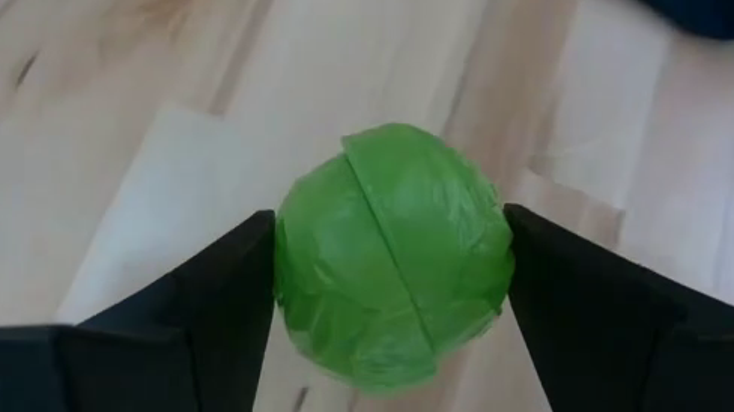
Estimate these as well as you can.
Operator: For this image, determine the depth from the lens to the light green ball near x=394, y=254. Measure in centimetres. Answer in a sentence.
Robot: The light green ball near x=394, y=254 has a depth from the camera of 9.3 cm.
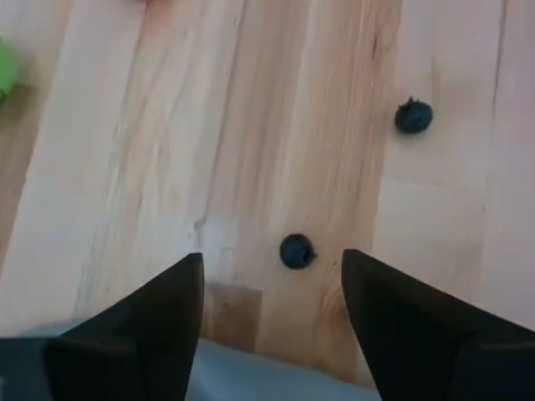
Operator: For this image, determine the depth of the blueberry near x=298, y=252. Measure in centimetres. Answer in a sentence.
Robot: The blueberry near x=298, y=252 has a depth from the camera of 15.5 cm.
